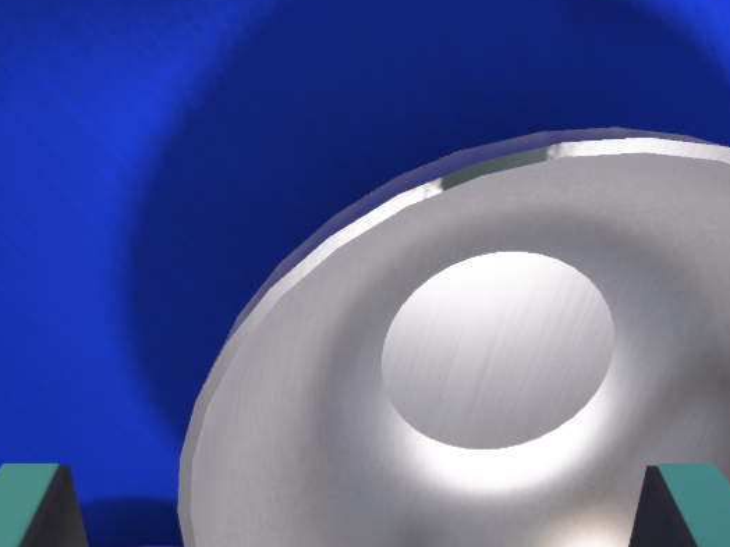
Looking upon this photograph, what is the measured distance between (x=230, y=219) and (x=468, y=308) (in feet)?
0.266

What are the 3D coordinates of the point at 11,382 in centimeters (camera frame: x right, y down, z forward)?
(-11.7, 3.6, 25.7)

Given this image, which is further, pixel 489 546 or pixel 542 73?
pixel 489 546

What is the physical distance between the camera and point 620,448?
10.93 inches

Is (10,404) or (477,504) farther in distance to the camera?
(477,504)

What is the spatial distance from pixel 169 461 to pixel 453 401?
0.339 ft

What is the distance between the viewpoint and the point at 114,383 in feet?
0.854

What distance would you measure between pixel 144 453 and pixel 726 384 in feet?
0.649

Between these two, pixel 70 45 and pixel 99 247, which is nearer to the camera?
pixel 70 45

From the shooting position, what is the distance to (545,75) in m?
0.226

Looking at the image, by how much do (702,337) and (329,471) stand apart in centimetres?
12.9

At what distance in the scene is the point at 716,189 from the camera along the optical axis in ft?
0.668

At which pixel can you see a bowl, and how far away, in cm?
[498, 386], 26.9 cm

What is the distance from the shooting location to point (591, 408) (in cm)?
27.6

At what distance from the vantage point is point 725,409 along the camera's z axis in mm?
257

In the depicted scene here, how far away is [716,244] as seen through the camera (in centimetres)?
22.7

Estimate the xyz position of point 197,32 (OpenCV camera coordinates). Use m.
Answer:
(-0.045, -0.065, 0.212)

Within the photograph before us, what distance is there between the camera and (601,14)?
0.220m
